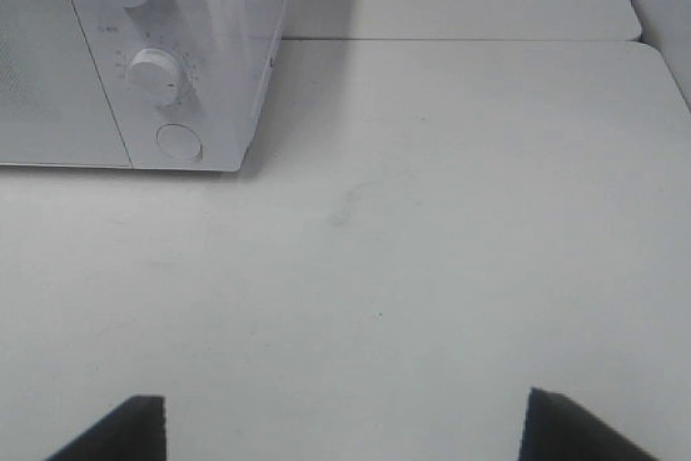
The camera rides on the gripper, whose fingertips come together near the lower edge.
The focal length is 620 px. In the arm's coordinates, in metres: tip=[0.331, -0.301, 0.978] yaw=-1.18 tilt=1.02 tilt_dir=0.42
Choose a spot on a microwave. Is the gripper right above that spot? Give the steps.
Microwave: pixel (124, 84)
Where the gripper would land: below the picture
Offset right in the picture ≈ -0.163 m
Offset up in the picture ≈ 0.354 m
Picture right, in the arm's axes = (cos(yaw), sin(yaw)) = (cos(-1.18), sin(-1.18)) = (0.381, -0.925)
Picture up, in the arm's axes = (-sin(yaw), cos(yaw)) = (0.925, 0.381)
Move = offset right × picture right + offset up × picture up = -0.163 × (0.381, -0.925) + 0.354 × (0.925, 0.381) = (0.265, 0.286) m
New position = tip + move = (0.331, -0.301) + (0.265, 0.286) = (0.596, -0.015) m
Length of the move = √(0.265² + 0.286²) = 0.390 m
Lined up (within 0.02 m)? 0.390 ≥ 0.02, so no
